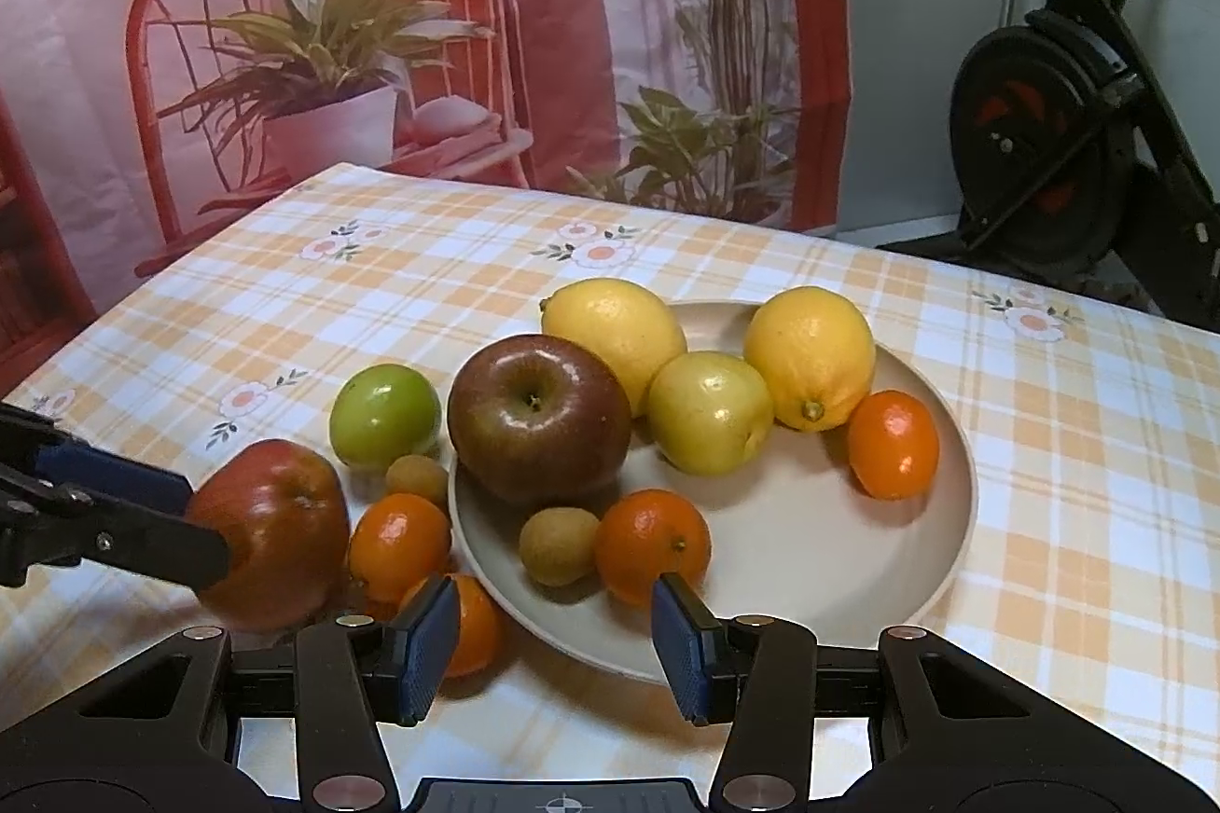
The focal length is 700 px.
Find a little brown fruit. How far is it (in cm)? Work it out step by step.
Location: (558, 544)
Endpoints: (558, 507), (558, 588)
Size in pixels = 588 - 507 = 81 px
Real size ~ 2.7 cm
Distance from the camera = focal length * real size / size in pixels = 700 * 2.7 / 81 = 23.3 cm
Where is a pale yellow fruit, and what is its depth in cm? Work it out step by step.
Location: (710, 412)
Endpoints: (709, 351), (709, 476)
Size in pixels = 476 - 351 = 125 px
Real size ~ 4.6 cm
Distance from the camera = focal length * real size / size in pixels = 700 * 4.6 / 125 = 25.8 cm
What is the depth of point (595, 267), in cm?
40.8
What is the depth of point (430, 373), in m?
0.348
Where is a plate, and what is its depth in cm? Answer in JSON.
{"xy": [952, 521], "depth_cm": 21.0}
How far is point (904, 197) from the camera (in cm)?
134.8
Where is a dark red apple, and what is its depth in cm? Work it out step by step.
Location: (539, 419)
Endpoints: (448, 420), (632, 420)
Size in pixels = 632 - 448 = 184 px
Real size ~ 6.3 cm
Distance from the camera = focal length * real size / size in pixels = 700 * 6.3 / 184 = 24.0 cm
